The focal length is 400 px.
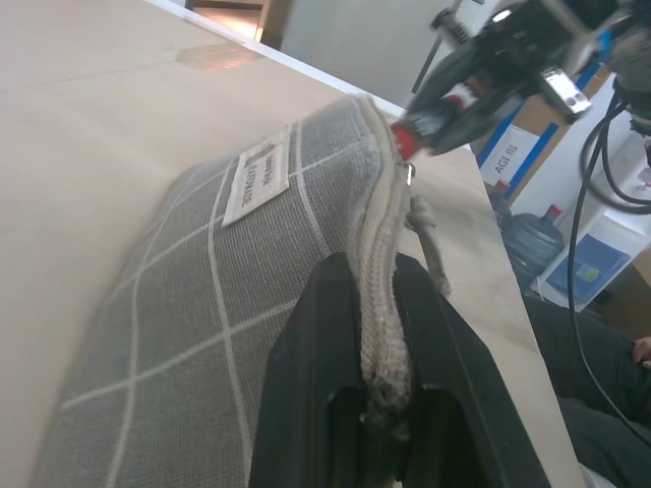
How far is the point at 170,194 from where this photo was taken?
22.2cm

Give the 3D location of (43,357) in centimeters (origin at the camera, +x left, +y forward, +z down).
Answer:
(9.0, 12.6, 3.7)

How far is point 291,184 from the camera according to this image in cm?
13.4

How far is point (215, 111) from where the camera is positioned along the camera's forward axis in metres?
0.35

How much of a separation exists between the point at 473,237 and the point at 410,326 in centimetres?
29.9

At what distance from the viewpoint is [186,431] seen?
0.10 metres

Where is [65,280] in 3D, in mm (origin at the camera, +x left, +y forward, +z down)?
(99, 151, 15)

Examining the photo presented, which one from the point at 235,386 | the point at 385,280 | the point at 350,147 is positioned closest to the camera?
the point at 385,280

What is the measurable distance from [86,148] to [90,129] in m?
0.03

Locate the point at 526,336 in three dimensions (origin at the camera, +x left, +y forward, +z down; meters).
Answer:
(-0.129, 0.249, 0.060)

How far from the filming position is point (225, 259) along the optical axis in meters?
0.13

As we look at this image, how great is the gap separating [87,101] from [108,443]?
262 millimetres

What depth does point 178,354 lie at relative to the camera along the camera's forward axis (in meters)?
0.12

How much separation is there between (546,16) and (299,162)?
18.1cm

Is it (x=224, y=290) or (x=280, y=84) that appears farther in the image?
(x=280, y=84)

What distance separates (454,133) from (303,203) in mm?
178

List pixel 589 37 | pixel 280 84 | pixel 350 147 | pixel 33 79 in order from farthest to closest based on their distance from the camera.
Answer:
pixel 280 84, pixel 33 79, pixel 589 37, pixel 350 147

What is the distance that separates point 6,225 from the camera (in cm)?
16.6

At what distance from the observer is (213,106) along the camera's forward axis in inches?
14.25

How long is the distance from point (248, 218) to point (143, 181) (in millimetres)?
127

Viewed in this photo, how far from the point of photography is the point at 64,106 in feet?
0.87

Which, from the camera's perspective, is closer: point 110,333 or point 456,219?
point 110,333

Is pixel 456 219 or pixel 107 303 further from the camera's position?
pixel 456 219
